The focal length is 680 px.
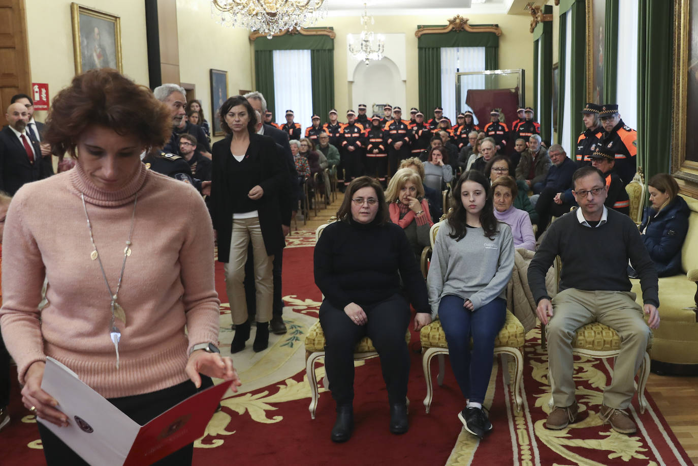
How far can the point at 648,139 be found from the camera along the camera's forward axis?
6.62 metres

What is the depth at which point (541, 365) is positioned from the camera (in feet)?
14.8

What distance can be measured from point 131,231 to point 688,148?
19.0 ft

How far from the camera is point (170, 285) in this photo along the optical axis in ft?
5.29

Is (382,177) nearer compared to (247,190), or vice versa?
(247,190)

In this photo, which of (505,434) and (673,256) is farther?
(673,256)

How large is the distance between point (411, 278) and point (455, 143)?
12410mm

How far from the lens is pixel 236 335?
4.86 meters

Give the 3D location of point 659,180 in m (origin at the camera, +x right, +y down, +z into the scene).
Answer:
(2.28, -0.38, 4.96)

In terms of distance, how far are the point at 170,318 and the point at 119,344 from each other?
132 millimetres

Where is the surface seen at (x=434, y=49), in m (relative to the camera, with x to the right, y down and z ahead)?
(2.35, -5.06, 18.64)

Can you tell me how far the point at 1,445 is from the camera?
3.51m

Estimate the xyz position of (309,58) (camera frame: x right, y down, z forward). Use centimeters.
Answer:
(-111, -483, 1878)

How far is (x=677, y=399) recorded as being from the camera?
3.90 metres

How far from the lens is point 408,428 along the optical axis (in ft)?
11.8

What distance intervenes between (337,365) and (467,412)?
2.35 feet

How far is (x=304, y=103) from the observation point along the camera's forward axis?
62.8ft

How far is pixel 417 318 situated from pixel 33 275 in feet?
8.23

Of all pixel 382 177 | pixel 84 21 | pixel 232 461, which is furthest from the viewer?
pixel 382 177

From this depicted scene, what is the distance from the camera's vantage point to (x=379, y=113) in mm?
19594

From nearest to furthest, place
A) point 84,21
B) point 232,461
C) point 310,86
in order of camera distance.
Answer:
1. point 232,461
2. point 84,21
3. point 310,86

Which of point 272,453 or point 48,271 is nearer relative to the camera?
point 48,271

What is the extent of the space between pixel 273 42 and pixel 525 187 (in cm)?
1299
